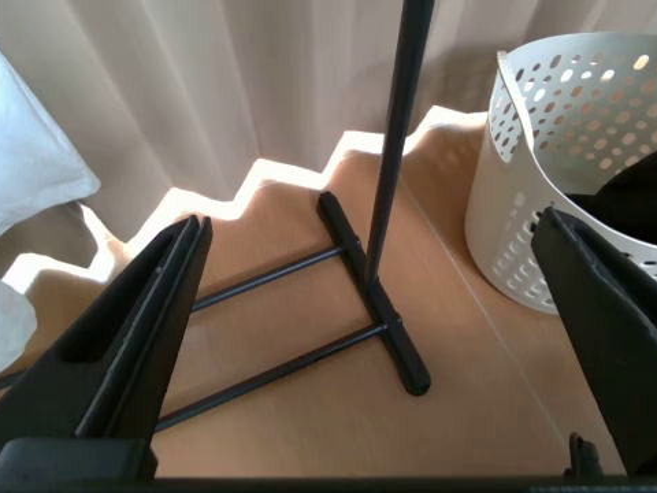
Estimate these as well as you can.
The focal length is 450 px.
### In this image, which is closer: point (366, 44) or point (520, 149)?
1. point (520, 149) 2. point (366, 44)
1. point (520, 149)

### In this image, which is closer: point (289, 453) or point (55, 281)?
1. point (55, 281) 2. point (289, 453)
2. point (289, 453)

### What's the z-distance of point (427, 356) from the camera?
1. 162cm 2. 75cm
2. 75cm

### Point (140, 201) is how far from the camera?
1. 124cm 2. 80cm 3. 51cm
2. 80cm

### How far back from the lens is point (342, 369)?
1. 74cm 2. 38cm 3. 19cm 4. 145cm
1. 74cm

### need distance point (342, 369) to point (366, 44)
1. 94cm 2. 281cm 3. 163cm 4. 55cm
4. 55cm

